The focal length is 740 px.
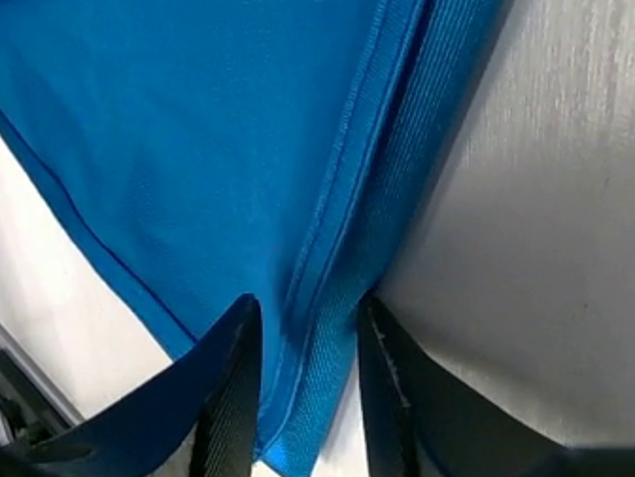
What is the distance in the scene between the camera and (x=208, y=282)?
184 millimetres

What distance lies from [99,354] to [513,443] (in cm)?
26.0

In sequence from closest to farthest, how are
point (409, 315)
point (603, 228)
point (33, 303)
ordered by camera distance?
point (603, 228), point (409, 315), point (33, 303)

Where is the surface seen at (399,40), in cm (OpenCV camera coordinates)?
(1.2, -2.9, 11.0)

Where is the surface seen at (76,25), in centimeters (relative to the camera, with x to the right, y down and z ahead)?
(-6.4, -5.6, 19.5)

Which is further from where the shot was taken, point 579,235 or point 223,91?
point 223,91

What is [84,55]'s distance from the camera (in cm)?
19.7

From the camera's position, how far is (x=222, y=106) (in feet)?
0.51

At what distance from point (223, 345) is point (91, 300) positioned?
191 millimetres

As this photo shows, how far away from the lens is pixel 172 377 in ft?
0.33

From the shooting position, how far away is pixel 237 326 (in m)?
0.13

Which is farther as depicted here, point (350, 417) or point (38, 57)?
point (38, 57)

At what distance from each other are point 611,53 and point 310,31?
0.05m

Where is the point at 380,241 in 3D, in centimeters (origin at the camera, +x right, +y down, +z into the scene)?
(1.1, 0.0, 13.1)

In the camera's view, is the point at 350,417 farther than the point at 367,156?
Yes

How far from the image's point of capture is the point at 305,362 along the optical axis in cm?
15.5

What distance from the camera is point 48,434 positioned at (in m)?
0.40

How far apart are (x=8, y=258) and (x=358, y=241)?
0.944 feet

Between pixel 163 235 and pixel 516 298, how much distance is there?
104 mm

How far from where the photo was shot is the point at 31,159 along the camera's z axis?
244 mm

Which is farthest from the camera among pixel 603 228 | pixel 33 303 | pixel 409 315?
pixel 33 303

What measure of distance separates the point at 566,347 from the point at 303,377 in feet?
0.20

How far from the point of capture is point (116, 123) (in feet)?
0.64
